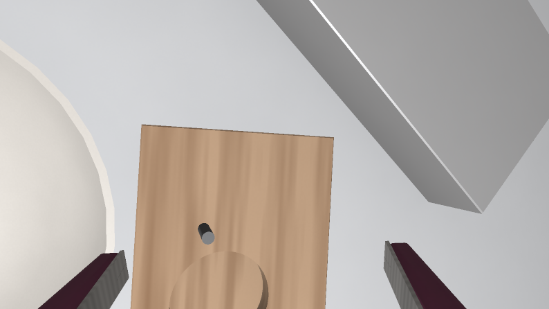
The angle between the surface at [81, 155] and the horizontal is 58°.
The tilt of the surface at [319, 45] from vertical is 0°.
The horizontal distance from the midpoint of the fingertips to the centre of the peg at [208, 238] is 1.1 centimetres.
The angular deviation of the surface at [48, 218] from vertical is 60°.
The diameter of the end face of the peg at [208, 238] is 0.4 centimetres.
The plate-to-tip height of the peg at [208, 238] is 1.5 centimetres.
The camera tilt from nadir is 18°.
